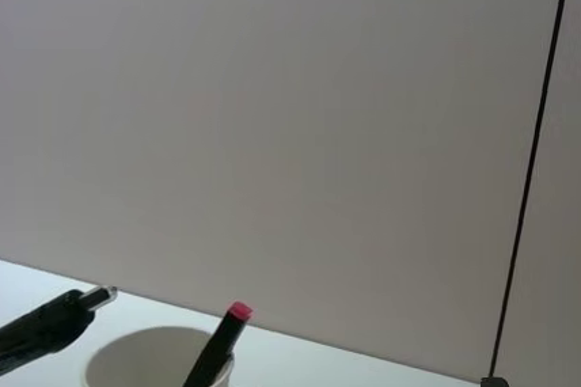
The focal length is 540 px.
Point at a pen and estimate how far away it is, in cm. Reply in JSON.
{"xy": [42, 332], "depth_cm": 24.5}
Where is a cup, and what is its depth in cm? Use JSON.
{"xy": [136, 375], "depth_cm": 34.5}
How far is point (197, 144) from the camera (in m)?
0.499
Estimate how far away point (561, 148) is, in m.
0.393
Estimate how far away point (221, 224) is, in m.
0.523
